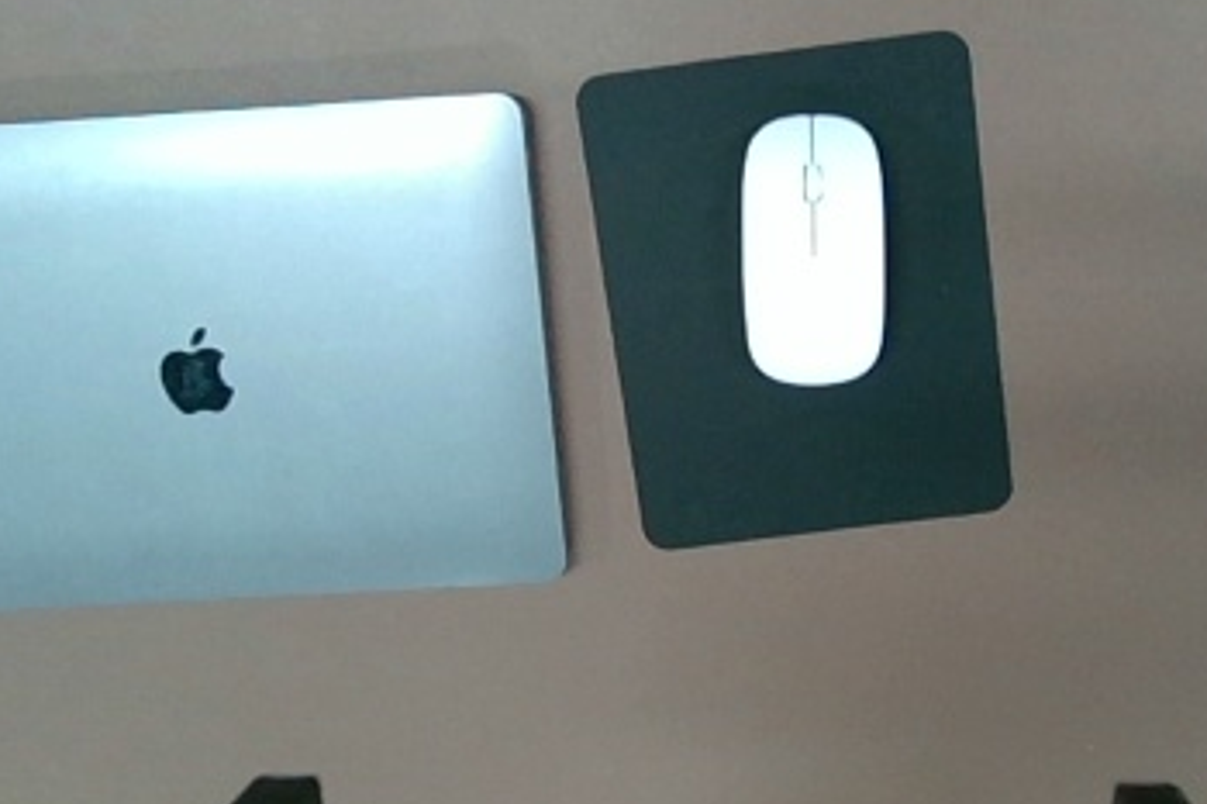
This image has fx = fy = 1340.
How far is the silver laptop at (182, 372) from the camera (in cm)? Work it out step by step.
Physical size ≈ 21.1 cm
Opposite edges: (166, 114), (196, 596)
Apparent size = √((196 − 166)² + (596 − 114)²) = 483 px
Distance from the camera = focal length × physical size / apparent size = 1340 × 21.1 / 483 = 58.5 cm
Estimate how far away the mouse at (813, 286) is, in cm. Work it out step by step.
Physical size ≈ 11.1 cm
Opposite edges: (813, 115), (813, 384)
Apparent size = 384 − 115 = 269 px
Distance from the camera = focal length × physical size / apparent size = 1340 × 11.1 / 269 = 55.3 cm
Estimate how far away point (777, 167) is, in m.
0.541
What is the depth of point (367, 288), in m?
0.564
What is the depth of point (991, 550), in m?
0.596
